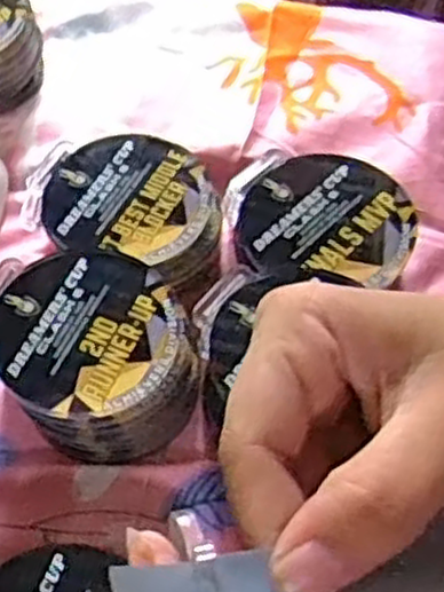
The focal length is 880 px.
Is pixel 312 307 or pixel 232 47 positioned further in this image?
pixel 232 47

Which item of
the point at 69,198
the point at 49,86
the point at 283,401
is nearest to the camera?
the point at 283,401

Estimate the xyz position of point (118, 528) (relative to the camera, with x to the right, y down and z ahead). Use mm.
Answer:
(-40, 90, 335)

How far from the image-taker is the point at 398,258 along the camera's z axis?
377 millimetres

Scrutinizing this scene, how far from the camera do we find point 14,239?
417 millimetres

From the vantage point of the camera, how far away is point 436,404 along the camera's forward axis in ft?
0.673

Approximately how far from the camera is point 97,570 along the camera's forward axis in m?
0.303

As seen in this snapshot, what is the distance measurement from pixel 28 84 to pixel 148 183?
127 millimetres

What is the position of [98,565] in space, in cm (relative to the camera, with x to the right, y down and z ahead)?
(-4.3, 9.5, 30.4)

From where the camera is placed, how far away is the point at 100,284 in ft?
1.169

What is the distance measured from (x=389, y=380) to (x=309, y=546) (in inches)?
1.92

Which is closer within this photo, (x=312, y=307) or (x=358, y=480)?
(x=358, y=480)

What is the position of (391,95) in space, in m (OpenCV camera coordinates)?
(0.087, -0.103, 0.465)

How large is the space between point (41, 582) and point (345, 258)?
0.179 meters

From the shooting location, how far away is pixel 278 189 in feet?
1.299

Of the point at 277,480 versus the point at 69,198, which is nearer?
the point at 277,480

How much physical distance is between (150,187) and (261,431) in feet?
0.685

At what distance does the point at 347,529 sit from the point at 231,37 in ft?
1.198

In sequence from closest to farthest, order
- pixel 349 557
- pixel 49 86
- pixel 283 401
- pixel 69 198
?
pixel 349 557 → pixel 283 401 → pixel 69 198 → pixel 49 86

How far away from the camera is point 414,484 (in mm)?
191

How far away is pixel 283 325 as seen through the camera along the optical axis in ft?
0.723

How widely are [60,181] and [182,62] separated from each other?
0.440ft

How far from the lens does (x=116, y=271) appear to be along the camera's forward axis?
1.183 feet
